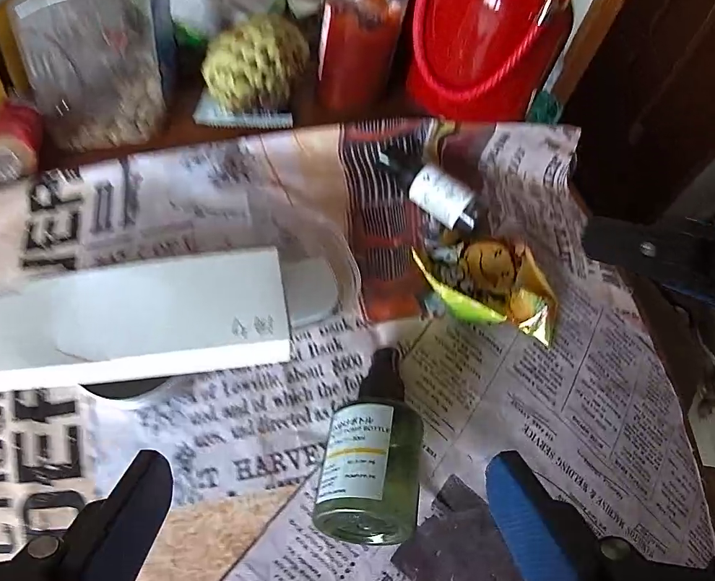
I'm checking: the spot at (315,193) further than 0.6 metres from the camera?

Nope

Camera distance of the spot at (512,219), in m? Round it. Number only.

0.29

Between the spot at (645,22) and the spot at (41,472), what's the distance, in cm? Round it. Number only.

175

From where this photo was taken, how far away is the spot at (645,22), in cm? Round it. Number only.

105

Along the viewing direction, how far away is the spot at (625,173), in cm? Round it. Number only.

141

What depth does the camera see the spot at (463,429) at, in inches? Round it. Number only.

8

